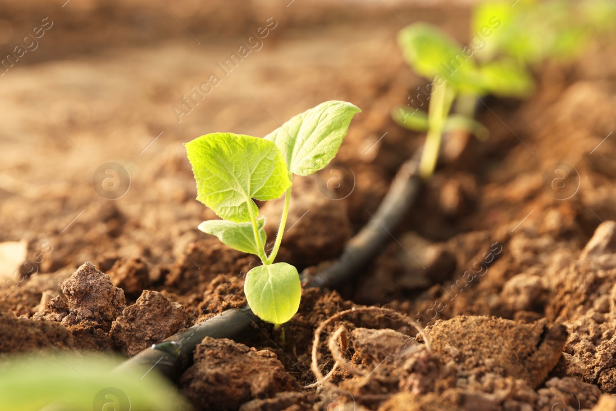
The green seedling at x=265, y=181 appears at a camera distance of thirty-four centimetres.
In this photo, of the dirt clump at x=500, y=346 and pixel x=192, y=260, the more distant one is pixel x=192, y=260.
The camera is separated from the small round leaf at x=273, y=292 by thirty-two centimetres.
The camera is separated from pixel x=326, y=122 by thirty-three centimetres.
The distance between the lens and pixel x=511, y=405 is thirty centimetres.
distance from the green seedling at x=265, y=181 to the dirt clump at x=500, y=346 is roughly twelve centimetres
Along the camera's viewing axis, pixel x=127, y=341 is thirty-three centimetres out.
